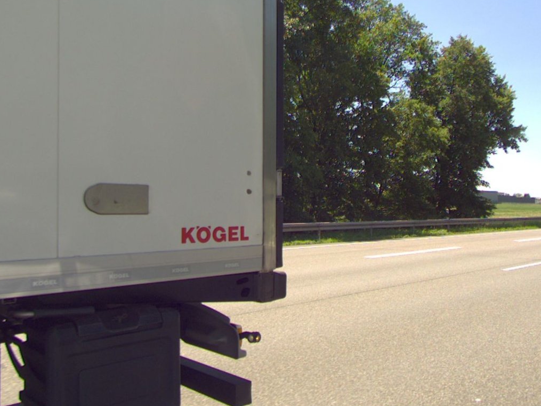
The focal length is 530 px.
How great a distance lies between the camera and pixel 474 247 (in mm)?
18464

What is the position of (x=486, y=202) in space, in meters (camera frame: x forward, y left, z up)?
(47.91, -18.64, 0.04)

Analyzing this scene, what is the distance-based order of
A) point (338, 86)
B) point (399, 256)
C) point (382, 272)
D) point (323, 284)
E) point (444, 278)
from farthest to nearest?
point (399, 256), point (382, 272), point (444, 278), point (323, 284), point (338, 86)

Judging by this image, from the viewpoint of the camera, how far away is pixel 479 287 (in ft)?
32.4

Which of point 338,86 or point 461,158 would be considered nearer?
point 338,86

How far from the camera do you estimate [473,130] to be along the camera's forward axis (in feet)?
147

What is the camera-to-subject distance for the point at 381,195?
136 ft

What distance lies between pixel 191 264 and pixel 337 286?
4.34 metres

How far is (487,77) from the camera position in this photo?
4608 centimetres

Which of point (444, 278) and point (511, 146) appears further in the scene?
point (511, 146)

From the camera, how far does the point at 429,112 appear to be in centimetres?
3870

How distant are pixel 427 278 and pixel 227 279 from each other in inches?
157

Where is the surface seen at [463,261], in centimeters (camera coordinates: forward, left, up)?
(1414, -493, -146)

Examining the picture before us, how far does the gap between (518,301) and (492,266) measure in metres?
4.96

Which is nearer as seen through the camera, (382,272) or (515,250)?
(382,272)

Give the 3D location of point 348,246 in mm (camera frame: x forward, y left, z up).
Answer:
(18592, -2659, -1461)

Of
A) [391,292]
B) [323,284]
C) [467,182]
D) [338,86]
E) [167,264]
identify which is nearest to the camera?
[338,86]

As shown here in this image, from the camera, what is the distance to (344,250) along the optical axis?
17.0m

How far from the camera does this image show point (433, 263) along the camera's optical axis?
13.7 metres

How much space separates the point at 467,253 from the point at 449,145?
106ft

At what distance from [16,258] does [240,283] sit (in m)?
8.08

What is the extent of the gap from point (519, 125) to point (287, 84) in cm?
5053

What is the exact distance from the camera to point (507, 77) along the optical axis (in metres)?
49.9
